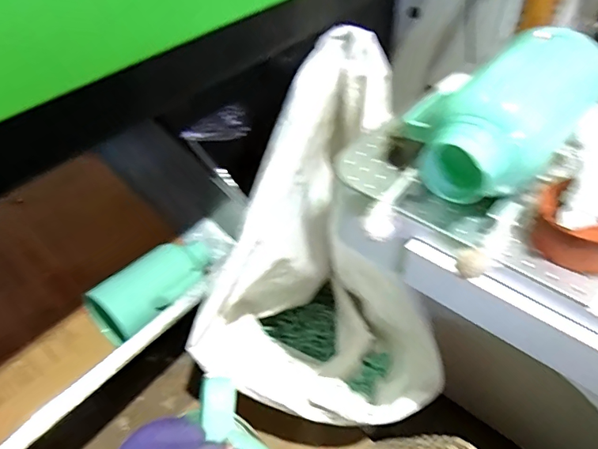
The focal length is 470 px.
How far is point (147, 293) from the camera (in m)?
0.862
